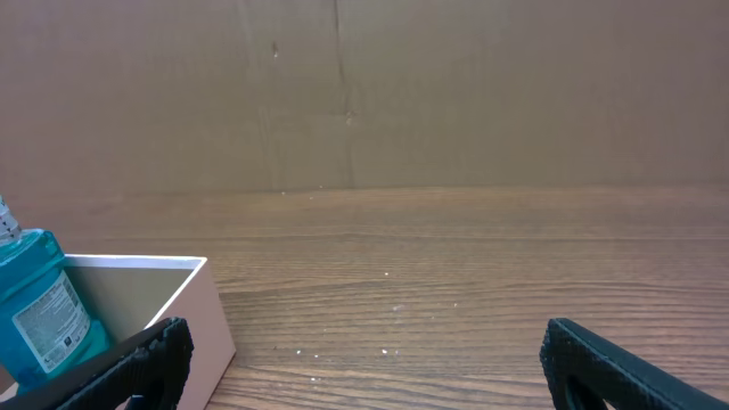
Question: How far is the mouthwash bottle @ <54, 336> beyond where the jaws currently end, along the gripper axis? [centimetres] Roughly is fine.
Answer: 14 cm

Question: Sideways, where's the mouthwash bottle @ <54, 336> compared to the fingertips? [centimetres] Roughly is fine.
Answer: left 23 cm

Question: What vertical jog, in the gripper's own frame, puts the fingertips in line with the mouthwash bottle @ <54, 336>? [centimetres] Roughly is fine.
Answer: down 14 cm

